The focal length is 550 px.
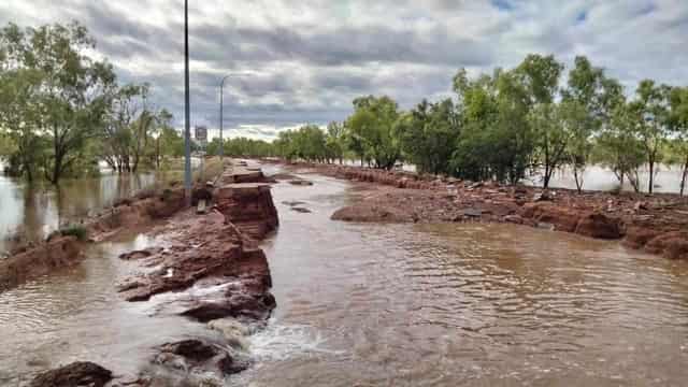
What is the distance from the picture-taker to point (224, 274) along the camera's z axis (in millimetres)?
10930

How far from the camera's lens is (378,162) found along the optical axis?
76.7m

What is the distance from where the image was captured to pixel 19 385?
570 centimetres

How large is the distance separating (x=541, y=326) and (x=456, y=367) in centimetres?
286

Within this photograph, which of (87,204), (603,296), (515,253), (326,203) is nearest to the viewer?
(603,296)

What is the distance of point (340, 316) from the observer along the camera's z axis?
9.95m

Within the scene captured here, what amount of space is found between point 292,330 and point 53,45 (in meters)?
40.8

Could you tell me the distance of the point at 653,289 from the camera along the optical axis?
512 inches

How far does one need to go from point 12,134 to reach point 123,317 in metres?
38.4

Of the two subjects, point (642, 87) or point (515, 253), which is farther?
point (642, 87)

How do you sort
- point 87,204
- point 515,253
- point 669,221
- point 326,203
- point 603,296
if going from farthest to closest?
point 326,203 > point 87,204 > point 669,221 > point 515,253 > point 603,296

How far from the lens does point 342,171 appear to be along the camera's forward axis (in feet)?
231

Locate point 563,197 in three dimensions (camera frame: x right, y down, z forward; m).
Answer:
(12.54, 0.21, 31.39)

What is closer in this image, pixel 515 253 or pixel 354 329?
pixel 354 329

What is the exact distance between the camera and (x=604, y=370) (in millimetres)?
7609

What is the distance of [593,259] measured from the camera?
1688cm

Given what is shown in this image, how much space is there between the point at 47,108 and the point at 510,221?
109ft

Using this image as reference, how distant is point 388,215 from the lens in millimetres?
25828

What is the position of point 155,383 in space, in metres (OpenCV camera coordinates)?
(-2.05, 2.06, 5.98)

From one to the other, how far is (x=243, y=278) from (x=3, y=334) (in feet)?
13.6

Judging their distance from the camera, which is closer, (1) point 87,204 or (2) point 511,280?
(2) point 511,280

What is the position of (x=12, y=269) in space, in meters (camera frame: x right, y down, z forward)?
(-6.89, 1.57, 11.43)

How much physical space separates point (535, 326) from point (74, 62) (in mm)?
42608
